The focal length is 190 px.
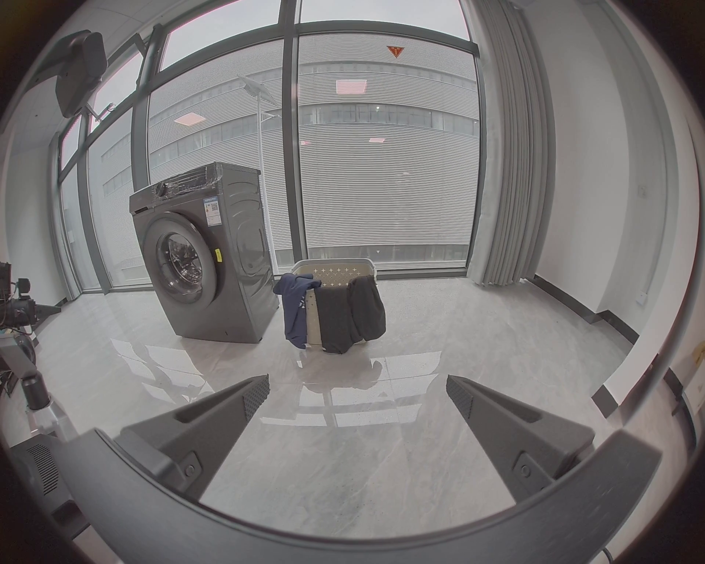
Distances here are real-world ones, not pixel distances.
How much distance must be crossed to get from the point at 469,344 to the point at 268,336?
3.413 ft

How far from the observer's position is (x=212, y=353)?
0.814 meters

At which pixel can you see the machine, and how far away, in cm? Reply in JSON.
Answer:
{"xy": [203, 252], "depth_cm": 62.6}

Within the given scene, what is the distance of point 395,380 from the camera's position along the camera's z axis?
70.2 centimetres

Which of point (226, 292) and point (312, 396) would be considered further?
point (226, 292)

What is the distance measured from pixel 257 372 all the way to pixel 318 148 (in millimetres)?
1422

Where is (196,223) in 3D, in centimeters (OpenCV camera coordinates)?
(-61.5, -23.0, 60.8)

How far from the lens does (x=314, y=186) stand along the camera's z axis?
4.262ft

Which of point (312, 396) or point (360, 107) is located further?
point (360, 107)

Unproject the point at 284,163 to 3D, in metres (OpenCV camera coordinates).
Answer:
(-0.441, -0.762, 1.075)

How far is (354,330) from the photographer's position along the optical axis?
0.778 meters

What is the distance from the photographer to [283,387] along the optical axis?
26.58 inches

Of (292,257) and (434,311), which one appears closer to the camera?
(434,311)

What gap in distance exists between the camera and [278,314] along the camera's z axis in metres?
1.132

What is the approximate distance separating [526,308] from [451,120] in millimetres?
1518

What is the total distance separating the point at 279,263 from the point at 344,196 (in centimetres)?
73.9

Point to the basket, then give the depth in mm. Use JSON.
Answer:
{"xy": [334, 273], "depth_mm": 987}

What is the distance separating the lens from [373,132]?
1151 mm

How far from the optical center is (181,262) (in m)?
0.756
